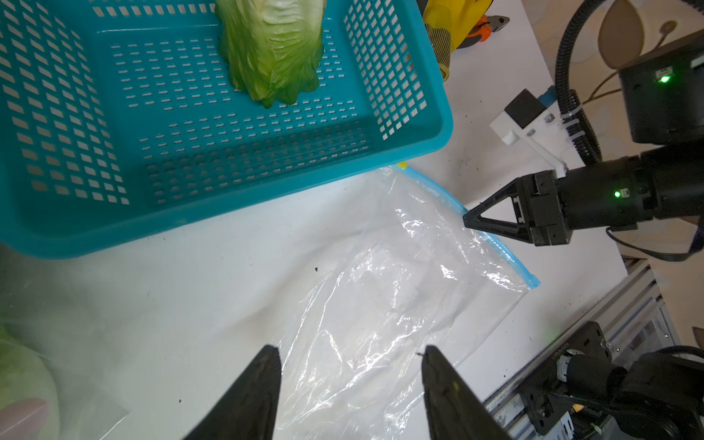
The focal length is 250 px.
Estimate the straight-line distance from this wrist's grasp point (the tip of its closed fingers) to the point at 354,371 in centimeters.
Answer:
23.1

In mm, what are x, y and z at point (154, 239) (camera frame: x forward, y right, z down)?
(249, -201, 20)

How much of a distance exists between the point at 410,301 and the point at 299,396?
167 mm

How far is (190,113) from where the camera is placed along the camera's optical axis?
0.891ft

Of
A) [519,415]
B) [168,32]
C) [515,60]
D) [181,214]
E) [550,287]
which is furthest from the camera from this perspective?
[515,60]

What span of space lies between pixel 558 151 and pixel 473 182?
126mm

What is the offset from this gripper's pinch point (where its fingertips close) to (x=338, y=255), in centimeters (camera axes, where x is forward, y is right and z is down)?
(20.9, -1.6, -0.8)

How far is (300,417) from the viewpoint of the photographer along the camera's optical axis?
0.883 ft

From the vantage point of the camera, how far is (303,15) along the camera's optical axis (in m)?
0.201

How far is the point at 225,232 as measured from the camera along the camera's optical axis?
270mm

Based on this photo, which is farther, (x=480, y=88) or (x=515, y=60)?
(x=515, y=60)

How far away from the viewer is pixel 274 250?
0.928 feet

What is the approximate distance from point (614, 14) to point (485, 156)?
1.161ft

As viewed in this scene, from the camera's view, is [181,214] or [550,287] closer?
[181,214]

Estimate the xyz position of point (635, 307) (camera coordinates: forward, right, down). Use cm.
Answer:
(46.5, 54.2, 15.7)

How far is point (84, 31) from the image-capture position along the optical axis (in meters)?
0.245

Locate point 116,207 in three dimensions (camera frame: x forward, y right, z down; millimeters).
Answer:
(219, -210, -10)

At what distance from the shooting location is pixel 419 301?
0.330m

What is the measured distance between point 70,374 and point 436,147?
38.8cm

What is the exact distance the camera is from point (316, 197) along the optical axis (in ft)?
1.007

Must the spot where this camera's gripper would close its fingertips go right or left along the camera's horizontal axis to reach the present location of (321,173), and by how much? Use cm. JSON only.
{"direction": "left", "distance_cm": 2.5}

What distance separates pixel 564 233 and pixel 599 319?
335 mm

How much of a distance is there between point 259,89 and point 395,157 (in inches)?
6.18

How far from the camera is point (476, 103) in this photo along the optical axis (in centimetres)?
41.0

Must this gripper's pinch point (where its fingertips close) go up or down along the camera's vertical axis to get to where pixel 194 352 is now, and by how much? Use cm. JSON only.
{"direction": "down", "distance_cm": 7.5}

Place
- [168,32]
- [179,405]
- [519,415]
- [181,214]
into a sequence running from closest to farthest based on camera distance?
[181,214]
[179,405]
[168,32]
[519,415]
